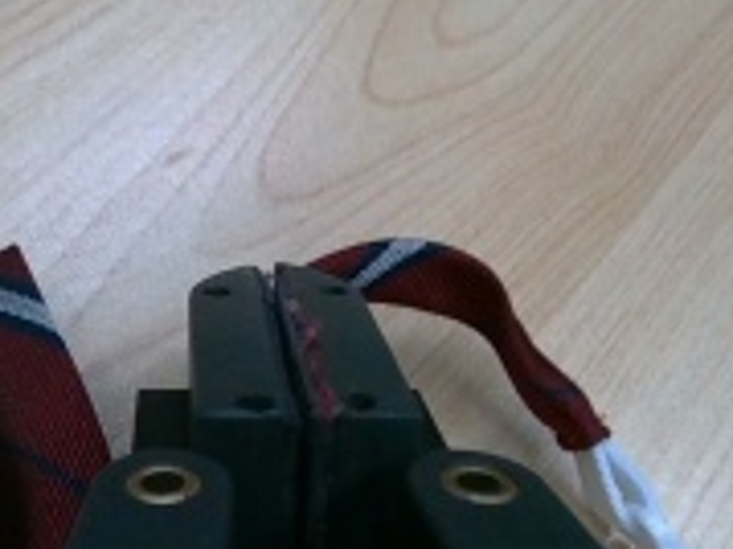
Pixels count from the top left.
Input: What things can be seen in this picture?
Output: A black gripper, dark red striped fabric, a white piece at the end of the fabric, and a light wood-grain surface.
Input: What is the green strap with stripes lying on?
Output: The strap is red, and it's on a wood-grain surface.
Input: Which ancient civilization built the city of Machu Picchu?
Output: Machu Picchu was built by the Inca in the 15th century.
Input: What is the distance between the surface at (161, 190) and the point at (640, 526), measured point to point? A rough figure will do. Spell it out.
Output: Eight centimetres
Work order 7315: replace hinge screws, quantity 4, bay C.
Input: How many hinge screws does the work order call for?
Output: 4 hinge screws
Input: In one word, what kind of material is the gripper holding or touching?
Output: Fabric
